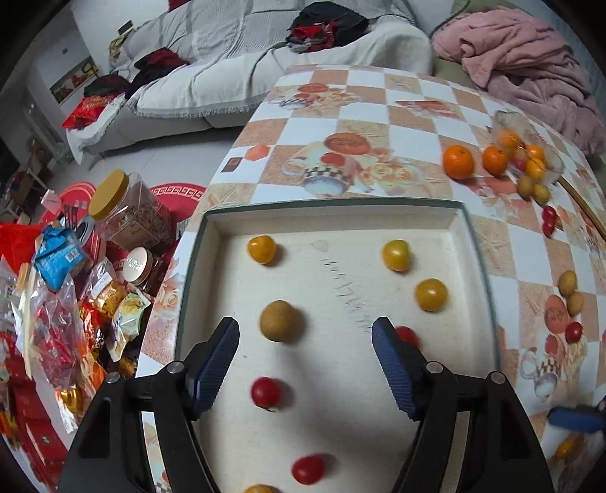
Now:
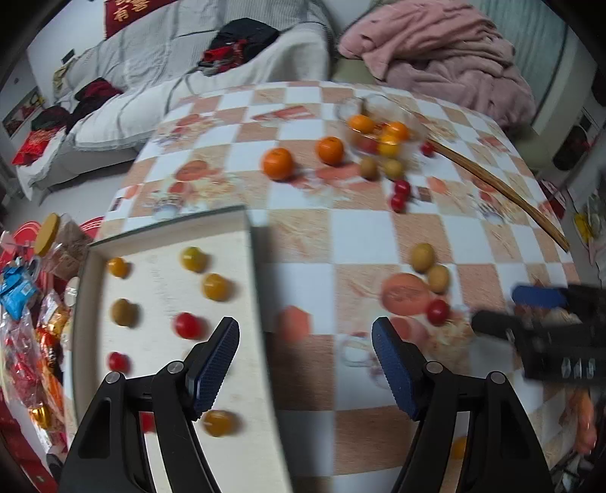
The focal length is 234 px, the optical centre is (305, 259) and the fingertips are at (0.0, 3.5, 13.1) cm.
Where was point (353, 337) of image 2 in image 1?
[529, 351]
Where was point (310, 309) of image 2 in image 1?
[504, 324]
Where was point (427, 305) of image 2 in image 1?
[566, 326]
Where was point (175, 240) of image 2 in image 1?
[355, 226]
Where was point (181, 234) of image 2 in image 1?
[362, 219]
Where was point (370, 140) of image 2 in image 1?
[522, 159]
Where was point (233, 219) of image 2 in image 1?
[440, 215]
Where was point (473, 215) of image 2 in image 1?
[584, 248]
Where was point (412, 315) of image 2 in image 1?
[558, 333]
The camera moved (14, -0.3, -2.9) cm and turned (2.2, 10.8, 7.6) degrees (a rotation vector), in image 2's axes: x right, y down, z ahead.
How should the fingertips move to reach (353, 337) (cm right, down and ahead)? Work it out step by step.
Same point in image 1: (529, 351)
Lens distortion: too large to triangulate
Depth ≈ 18.1 cm
Right of the camera ≈ 3.9 cm
Down from the camera ≈ 6.4 cm
From the fingertips = (right, down, depth) − fingertips = (3.9, 6.4, 18.1) − (0.0, 3.5, 13.1) = (3.9, 2.9, 5.0) cm
Would the fingertips close on that exact spot? no
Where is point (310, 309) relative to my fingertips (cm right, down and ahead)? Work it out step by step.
Same point in image 1: (504, 324)
Lens distortion: too large to triangulate
Depth ≈ 19.3 cm
Right of the camera = (x − centre x) × depth / focal length = (310 − 305) × 19.3 / 234 = 0.4 cm
Down from the camera = (y − centre y) × depth / focal length = (309 − 259) × 19.3 / 234 = 4.1 cm
From the fingertips = (right, down, depth) − fingertips = (0.4, 4.1, 19.3) − (0.0, 3.5, 13.1) = (0.4, 0.6, 6.2) cm
Would the fingertips close on that exact spot? no
